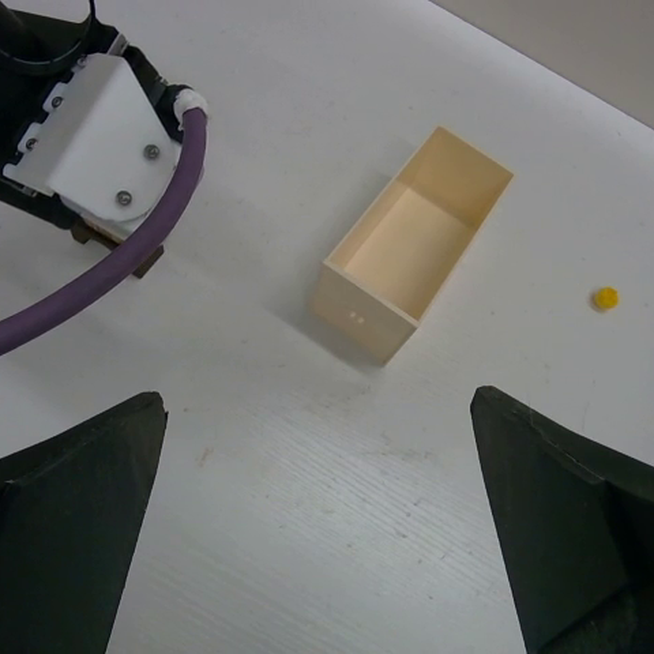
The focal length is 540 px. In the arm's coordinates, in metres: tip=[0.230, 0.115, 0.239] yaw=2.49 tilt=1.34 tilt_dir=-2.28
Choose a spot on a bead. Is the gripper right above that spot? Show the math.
Bead: at (605, 297)
Spot straight below the gripper: (259, 512)
Gap right in the picture: about 0.284 m
Gap up in the picture: about 0.177 m
Picture right, in the arm's axes = (cos(yaw), sin(yaw)) = (cos(2.49), sin(2.49)) = (-0.795, 0.606)
Picture up, in the arm's axes = (-sin(yaw), cos(yaw)) = (-0.606, -0.795)
Move = gap right * picture right + gap up * picture up = 0.284 * (-0.795, 0.606) + 0.177 * (-0.606, -0.795) = (-0.333, 0.031) m
Target = tip + move = (0.230, 0.115) + (-0.333, 0.031) = (-0.103, 0.146) m
Length of the move = sqrt((-0.333)^2 + 0.031^2) = 0.334 m
Lined up (within 0.02 m)? 0.334 >= 0.02, so no
